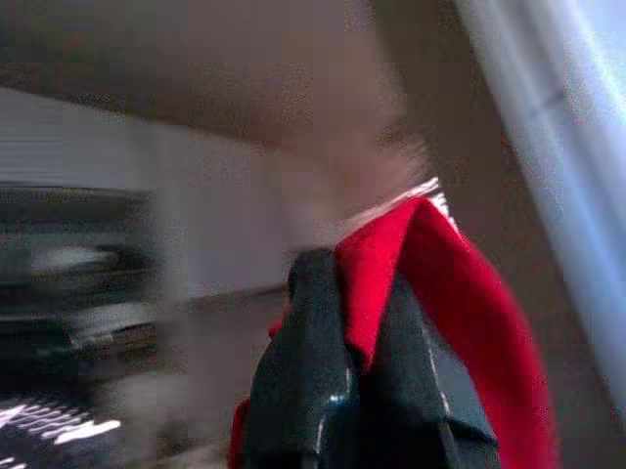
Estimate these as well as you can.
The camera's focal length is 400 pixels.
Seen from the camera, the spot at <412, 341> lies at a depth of 6.2 cm.
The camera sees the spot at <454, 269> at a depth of 8.4 cm.
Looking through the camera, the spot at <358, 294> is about 6.7 cm away.
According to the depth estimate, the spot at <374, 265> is 7.2 cm from the camera.
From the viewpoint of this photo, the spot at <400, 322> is 6.5 cm away.
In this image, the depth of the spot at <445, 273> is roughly 8.5 cm.
